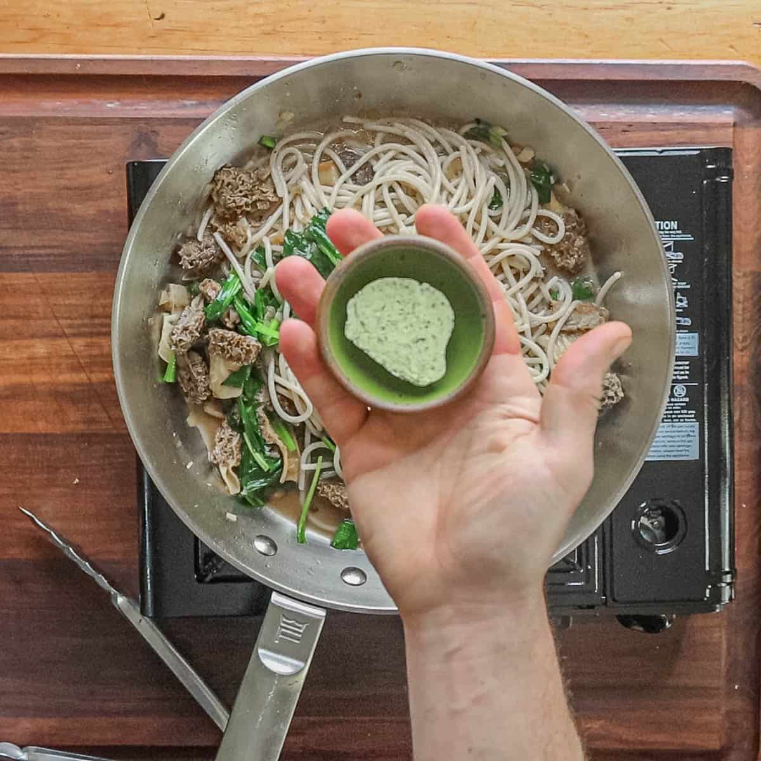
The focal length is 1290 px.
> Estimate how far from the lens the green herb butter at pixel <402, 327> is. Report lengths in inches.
20.7
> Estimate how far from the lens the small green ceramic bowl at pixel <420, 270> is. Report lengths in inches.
21.0
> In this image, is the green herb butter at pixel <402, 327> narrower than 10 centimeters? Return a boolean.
true
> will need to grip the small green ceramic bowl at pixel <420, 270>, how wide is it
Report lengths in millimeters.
73
